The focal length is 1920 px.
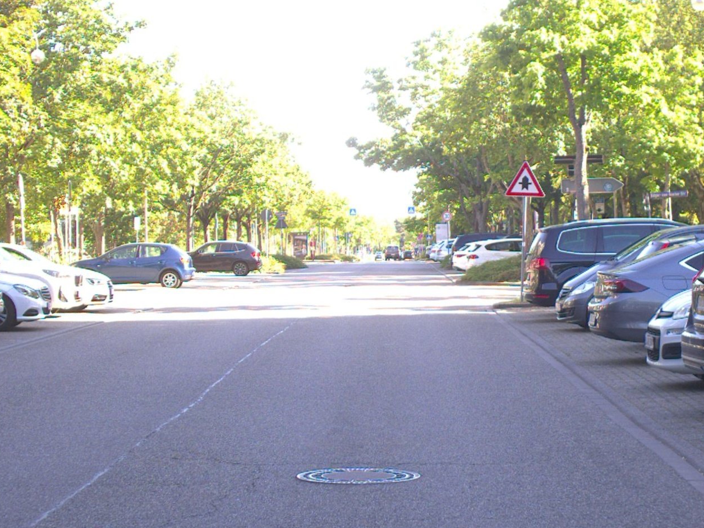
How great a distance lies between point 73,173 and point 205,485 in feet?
169

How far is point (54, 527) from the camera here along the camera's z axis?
10089 mm

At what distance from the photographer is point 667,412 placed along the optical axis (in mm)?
16585

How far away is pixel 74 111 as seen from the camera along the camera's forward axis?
6013 centimetres

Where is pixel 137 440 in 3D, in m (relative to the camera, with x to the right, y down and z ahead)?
(-1.65, 1.34, 14.82)

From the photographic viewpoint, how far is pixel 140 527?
10.1 m

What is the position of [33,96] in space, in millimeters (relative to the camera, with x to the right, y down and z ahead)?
(-8643, -4510, 52470)

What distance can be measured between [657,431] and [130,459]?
4.39 meters

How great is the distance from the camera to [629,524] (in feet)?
33.6

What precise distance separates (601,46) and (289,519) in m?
31.9

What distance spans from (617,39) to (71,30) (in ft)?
75.8

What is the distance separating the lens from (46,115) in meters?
52.8

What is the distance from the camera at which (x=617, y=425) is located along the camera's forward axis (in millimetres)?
15760

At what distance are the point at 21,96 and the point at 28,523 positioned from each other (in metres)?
43.7

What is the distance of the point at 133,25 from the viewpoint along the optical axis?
61.0 metres

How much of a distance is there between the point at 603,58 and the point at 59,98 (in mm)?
22718

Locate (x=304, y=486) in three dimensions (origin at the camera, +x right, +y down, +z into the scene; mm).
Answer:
(-289, 1357, 11833)

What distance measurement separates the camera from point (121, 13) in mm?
60239
